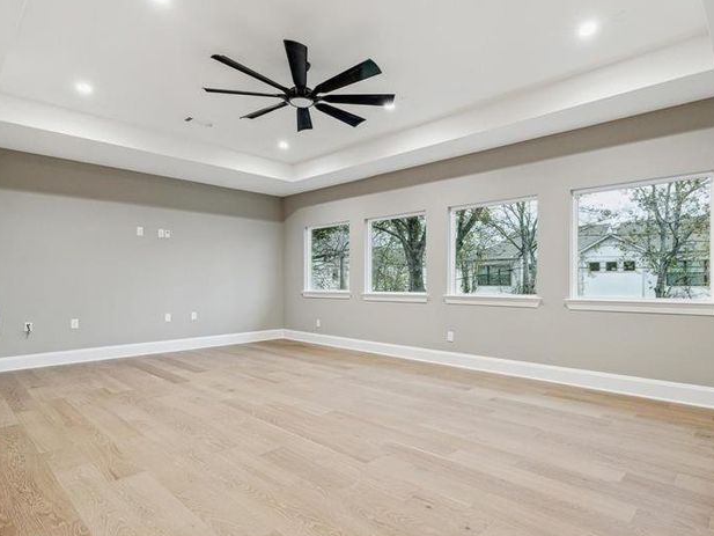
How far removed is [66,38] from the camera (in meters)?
3.25

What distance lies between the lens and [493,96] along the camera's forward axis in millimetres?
4287

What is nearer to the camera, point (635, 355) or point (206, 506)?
point (206, 506)

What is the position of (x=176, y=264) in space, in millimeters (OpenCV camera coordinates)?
(-2665, -39, 6481)

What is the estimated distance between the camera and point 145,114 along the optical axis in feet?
15.5

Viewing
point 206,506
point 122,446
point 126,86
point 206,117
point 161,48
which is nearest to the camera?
point 206,506

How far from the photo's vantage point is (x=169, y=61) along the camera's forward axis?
11.8 ft

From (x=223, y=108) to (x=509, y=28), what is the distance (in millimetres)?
2852

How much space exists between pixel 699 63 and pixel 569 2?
1221mm

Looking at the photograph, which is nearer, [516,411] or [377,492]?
[377,492]

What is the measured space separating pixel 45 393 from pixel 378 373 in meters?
3.21

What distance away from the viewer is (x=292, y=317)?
7680mm

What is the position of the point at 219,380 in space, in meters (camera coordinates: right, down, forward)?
(-1.42, 1.17, 4.49)

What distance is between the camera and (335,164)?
611 centimetres

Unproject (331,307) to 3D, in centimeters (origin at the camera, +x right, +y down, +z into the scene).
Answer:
(-40, 64, 699)

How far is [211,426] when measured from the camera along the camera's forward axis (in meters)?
3.07

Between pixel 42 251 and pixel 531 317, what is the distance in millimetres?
5754

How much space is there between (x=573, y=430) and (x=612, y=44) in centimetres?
286

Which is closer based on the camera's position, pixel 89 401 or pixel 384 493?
pixel 384 493

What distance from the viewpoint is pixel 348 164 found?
19.4ft

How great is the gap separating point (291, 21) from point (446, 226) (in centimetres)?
314

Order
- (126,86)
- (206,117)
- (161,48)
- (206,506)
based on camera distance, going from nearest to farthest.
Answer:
(206,506) → (161,48) → (126,86) → (206,117)

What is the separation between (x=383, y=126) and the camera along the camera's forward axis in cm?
514
